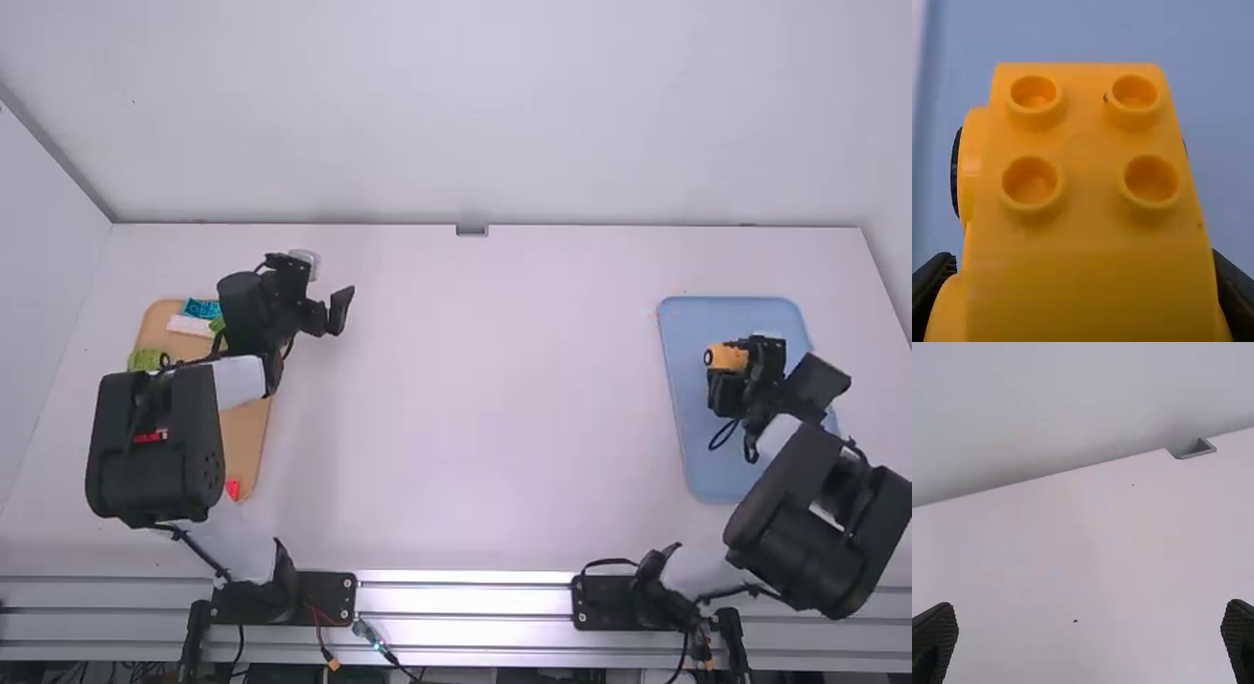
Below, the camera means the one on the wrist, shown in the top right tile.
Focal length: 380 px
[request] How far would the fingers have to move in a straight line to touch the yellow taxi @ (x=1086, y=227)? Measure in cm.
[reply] Approximately 3.4 cm.
